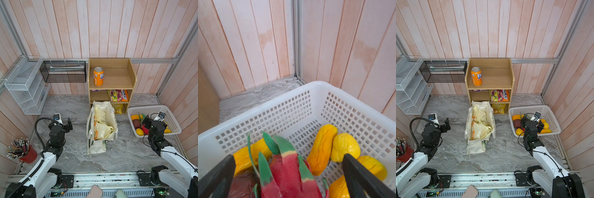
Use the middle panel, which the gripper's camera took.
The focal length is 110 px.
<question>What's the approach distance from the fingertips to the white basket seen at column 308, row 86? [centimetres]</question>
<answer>22.9 cm</answer>
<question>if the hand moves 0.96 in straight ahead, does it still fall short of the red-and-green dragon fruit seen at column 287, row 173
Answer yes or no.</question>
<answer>yes</answer>
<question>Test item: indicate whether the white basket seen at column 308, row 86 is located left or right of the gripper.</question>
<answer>right</answer>
